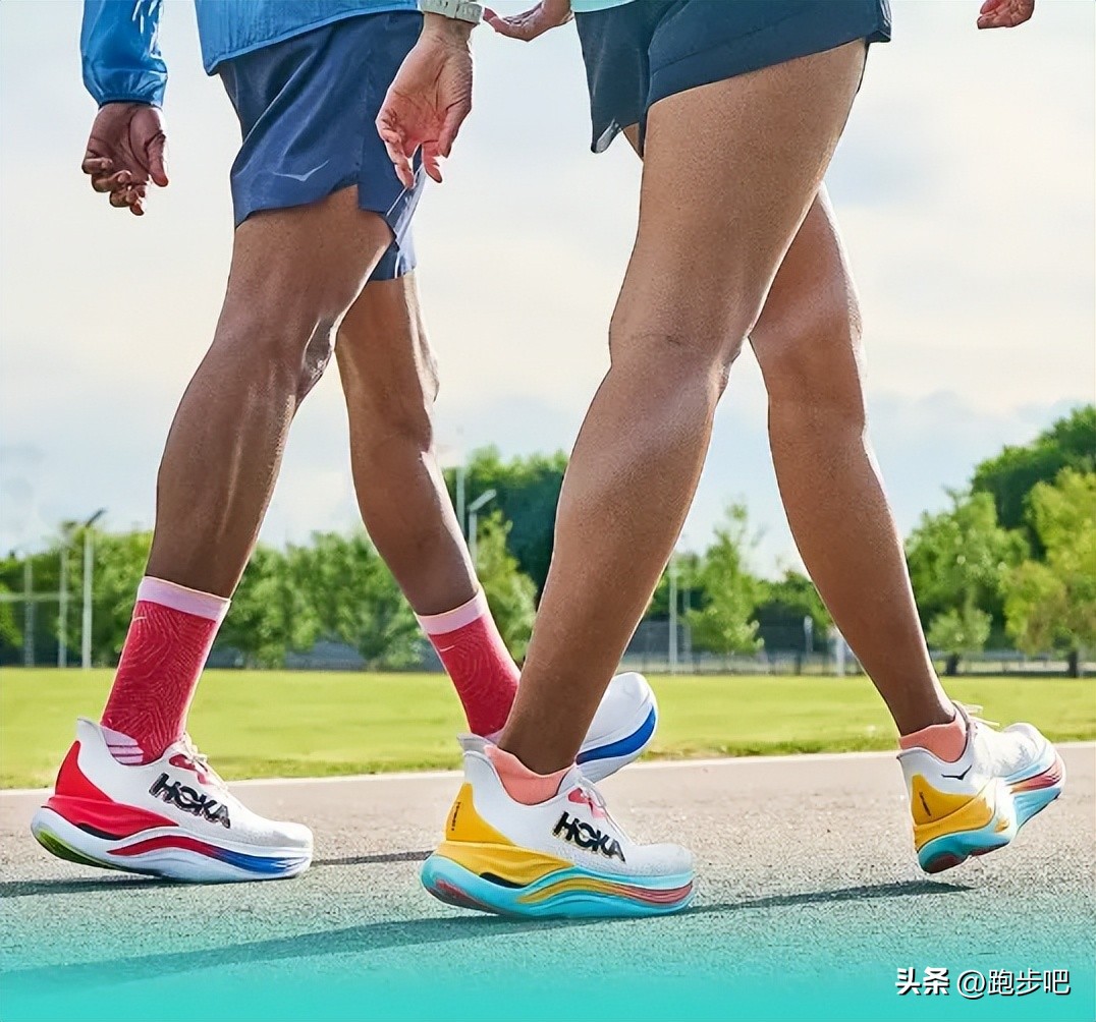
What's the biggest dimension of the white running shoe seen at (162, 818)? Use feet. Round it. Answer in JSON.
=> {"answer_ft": 1}
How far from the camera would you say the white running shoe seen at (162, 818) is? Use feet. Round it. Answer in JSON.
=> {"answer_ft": 8}
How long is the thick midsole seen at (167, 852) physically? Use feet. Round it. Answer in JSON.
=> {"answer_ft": 1}
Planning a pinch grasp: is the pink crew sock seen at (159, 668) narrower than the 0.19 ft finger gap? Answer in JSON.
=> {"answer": false}
